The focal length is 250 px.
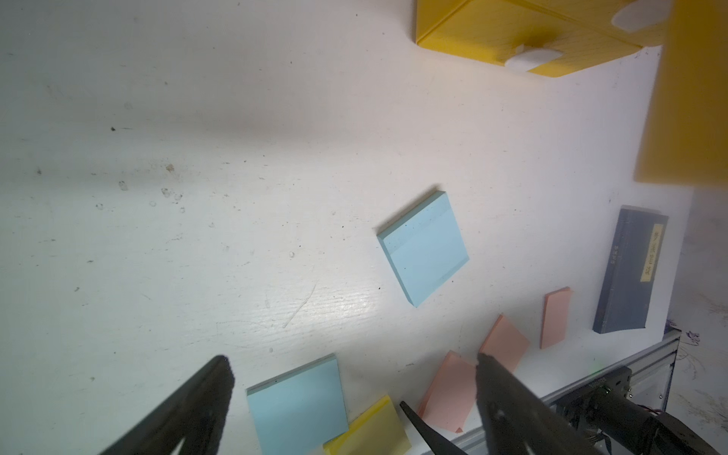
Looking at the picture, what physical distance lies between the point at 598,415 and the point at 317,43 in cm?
63.6

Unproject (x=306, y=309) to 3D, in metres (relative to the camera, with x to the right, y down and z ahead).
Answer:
(-0.046, 0.068, 0.218)

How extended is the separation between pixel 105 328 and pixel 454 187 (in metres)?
0.296

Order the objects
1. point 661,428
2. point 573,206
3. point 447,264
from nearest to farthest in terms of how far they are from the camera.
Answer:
1. point 447,264
2. point 573,206
3. point 661,428

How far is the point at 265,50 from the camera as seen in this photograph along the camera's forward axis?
17.6 centimetres

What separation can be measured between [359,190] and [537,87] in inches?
9.14

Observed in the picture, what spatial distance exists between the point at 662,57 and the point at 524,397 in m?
0.551

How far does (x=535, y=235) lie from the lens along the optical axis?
31.8cm

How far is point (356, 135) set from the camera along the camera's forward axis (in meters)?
0.210

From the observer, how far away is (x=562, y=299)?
36.0cm

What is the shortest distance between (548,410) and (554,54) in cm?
25.7

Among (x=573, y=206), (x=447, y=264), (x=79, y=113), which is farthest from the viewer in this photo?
(x=573, y=206)

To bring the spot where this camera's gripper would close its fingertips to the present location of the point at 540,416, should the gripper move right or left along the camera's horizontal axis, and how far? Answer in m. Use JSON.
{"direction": "right", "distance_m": 0.046}

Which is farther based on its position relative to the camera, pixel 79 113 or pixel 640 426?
pixel 640 426

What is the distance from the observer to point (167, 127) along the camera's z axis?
0.534 feet

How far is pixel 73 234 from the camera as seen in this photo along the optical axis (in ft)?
0.506

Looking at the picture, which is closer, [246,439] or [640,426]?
[246,439]

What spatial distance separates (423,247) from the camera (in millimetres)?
244

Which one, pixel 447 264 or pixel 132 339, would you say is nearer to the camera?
pixel 132 339

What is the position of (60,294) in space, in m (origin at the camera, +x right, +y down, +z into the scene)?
(-0.184, 0.040, 0.156)

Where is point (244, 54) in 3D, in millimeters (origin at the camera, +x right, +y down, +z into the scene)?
(-78, -108, 172)

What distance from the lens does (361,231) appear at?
0.743ft

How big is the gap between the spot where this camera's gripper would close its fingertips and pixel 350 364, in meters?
0.167

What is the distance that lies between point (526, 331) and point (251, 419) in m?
0.341

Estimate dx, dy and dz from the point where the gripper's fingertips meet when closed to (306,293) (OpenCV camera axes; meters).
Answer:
(-0.045, 0.004, 0.121)

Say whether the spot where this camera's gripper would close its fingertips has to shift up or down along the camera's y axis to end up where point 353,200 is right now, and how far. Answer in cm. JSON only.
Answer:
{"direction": "up", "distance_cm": 7.0}

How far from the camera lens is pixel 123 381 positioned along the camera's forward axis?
0.578 ft
